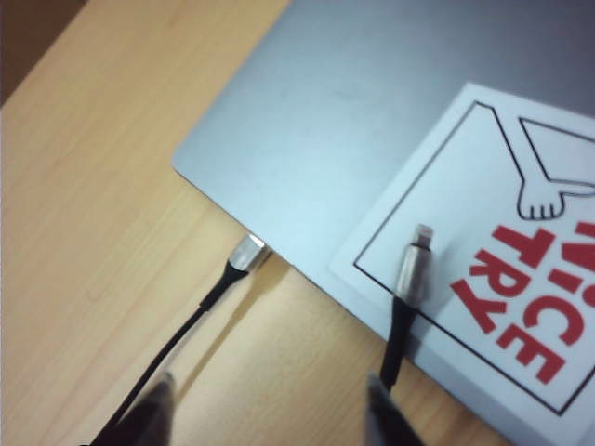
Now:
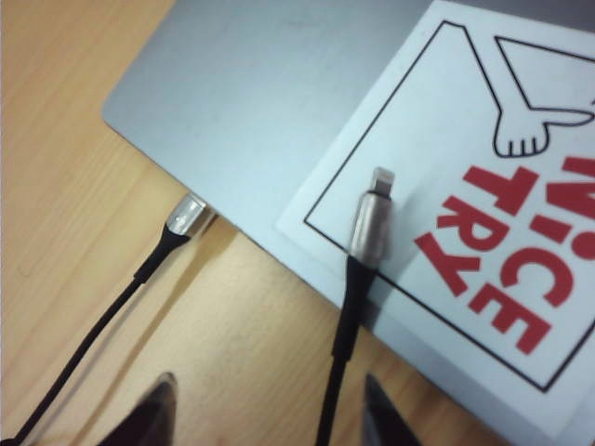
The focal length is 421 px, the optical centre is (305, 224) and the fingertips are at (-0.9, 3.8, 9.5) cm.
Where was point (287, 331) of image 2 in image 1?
[334, 358]
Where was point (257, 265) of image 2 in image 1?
[308, 298]
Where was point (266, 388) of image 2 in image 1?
[315, 408]
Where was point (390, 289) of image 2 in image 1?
[430, 325]
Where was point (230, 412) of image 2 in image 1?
[282, 427]
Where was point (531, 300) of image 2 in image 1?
[549, 339]
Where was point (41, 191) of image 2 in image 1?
[109, 225]
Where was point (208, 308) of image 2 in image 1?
[263, 334]
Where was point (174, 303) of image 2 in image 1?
[232, 329]
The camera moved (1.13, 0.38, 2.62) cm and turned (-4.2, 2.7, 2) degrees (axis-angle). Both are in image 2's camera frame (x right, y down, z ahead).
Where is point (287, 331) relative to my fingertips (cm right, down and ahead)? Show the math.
Same point in image 1: (334, 358)
Lens distortion: small
Corrected for the turn = (334, 358) rotated by (4.2, -2.7, -2) degrees = (318, 324)
Shift in x = 318 - 287 = 31 px
Pixels from centre = 318 - 305 = 13 px
Depth = (focal length * move right - pixels from centre * move ahead) / shift = (421 * 1.13 - 13 * 2.62) / 31 = (475.73 - 34.06) / 31 = 441.67 / 31 = 14.2 cm
Right of the camera = (x - centre x) * depth / focal length = (287 - 305) * 14.2 / 421 = -0.6 cm
Down from the camera = (y - centre y) * depth / focal length = (331 - 224) * 14.2 / 421 = 3.6 cm
From the fingertips = (right, down, depth) - fingertips = (-0.6, 3.6, 14.2) - (-0.9, 3.8, 9.5) = (0.3, -0.2, 4.7) cm
Between the fingers? no
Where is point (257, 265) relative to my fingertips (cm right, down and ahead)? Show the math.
Same point in image 1: (308, 298)
Lens distortion: small
Corrected for the turn = (308, 298) rotated by (4.2, -2.7, -2) degrees = (290, 267)
Shift in x = 290 - 257 = 33 px
Pixels from centre = 290 - 305 = -15 px
Depth = (focal length * move right - pixels from centre * move ahead) / shift = (421 * 1.13 - (-15) * 2.62) / 33 = (475.73 - (-39.3)) / 33 = 515.03 / 33 = 15.6 cm
Right of the camera = (x - centre x) * depth / focal length = (257 - 305) * 15.6 / 421 = -1.8 cm
Down from the camera = (y - centre y) * depth / focal length = (265 - 224) * 15.6 / 421 = 1.5 cm
From the fingertips = (right, down, depth) - fingertips = (-1.8, 1.5, 15.6) - (-0.9, 3.8, 9.5) = (-0.9, -2.3, 6.1) cm
Between the fingers? no
